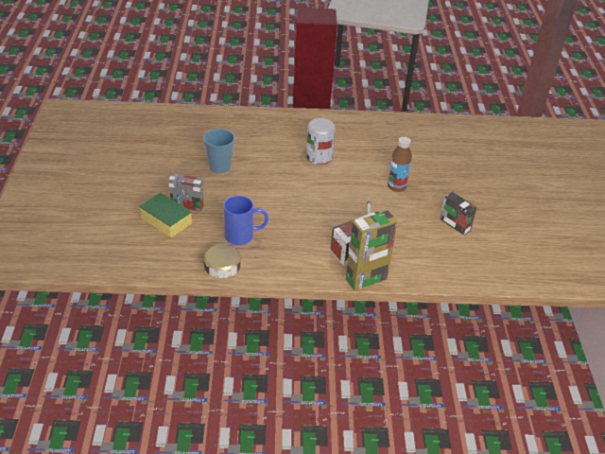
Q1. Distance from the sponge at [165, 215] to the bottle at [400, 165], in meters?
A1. 0.61 metres

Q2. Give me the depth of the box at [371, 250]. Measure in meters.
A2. 1.66 metres

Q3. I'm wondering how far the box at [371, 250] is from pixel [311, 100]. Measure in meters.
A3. 1.73 metres

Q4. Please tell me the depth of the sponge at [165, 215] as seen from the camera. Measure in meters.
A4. 1.84 metres

